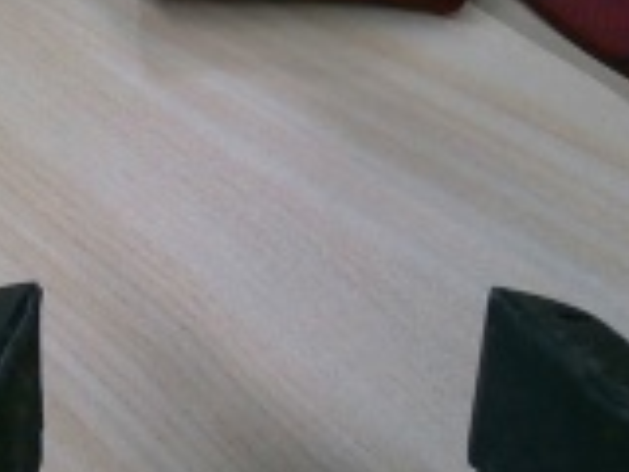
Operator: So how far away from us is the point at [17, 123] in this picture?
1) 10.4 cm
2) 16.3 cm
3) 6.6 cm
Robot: 2
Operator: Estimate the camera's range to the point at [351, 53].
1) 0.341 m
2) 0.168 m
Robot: 2
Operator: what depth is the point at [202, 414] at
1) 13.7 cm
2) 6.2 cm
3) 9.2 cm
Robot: 1
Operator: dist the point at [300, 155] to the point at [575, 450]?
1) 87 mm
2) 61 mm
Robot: 1
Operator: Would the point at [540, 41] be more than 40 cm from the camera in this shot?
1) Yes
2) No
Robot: 2
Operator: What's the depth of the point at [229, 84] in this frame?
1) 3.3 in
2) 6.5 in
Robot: 2
